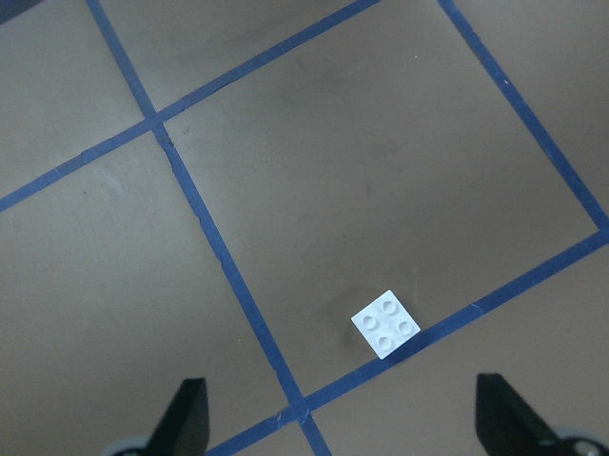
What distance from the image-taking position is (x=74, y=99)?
13.81 inches

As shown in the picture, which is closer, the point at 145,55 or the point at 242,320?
the point at 242,320

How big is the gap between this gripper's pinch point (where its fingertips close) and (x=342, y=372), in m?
0.143

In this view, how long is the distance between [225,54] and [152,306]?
19.9 cm

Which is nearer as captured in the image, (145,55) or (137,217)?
(137,217)

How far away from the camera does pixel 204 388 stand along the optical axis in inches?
5.56

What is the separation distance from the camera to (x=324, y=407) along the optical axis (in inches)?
11.57

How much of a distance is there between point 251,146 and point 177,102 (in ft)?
0.231

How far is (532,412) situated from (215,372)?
22.8cm

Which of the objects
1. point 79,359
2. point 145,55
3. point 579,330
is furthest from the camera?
point 145,55

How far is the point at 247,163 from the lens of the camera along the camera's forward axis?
0.328m

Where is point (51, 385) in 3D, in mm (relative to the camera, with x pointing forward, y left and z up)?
(314, 181, -112)

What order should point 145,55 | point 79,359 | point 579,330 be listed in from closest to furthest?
point 579,330 < point 79,359 < point 145,55

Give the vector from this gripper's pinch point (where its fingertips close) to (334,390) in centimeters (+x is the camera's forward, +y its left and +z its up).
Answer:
(13.5, -0.7, -5.1)

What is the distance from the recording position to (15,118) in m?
0.353

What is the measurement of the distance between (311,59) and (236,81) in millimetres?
60

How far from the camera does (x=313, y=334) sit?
0.993ft

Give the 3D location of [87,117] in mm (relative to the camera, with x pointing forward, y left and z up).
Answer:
(347, 172, 87)

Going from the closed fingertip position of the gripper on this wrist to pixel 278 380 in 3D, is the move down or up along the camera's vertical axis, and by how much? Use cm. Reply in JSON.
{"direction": "down", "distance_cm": 4.6}

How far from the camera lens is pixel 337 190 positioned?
318mm

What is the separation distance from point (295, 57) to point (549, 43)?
186 mm

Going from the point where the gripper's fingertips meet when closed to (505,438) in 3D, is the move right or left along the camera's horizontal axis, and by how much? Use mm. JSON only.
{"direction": "right", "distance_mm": 44}

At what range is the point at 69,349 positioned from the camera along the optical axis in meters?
0.317

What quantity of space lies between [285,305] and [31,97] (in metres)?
0.265

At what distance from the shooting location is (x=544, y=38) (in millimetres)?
322

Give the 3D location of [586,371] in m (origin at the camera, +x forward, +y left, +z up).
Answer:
(0.282, -0.180, -0.092)
